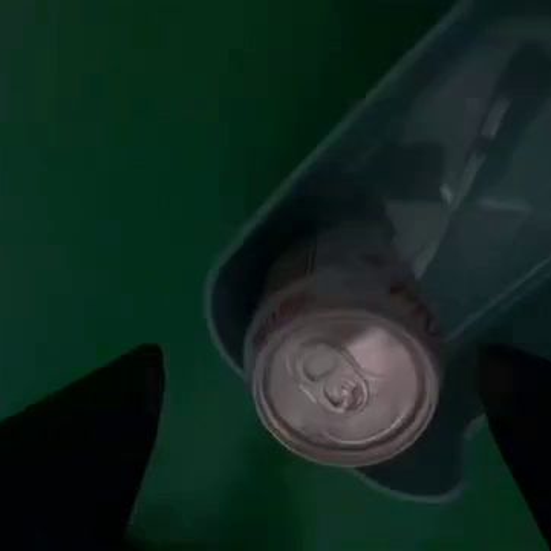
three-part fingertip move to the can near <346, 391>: 0.4 inches right, 0.6 inches down, 0.6 inches forward
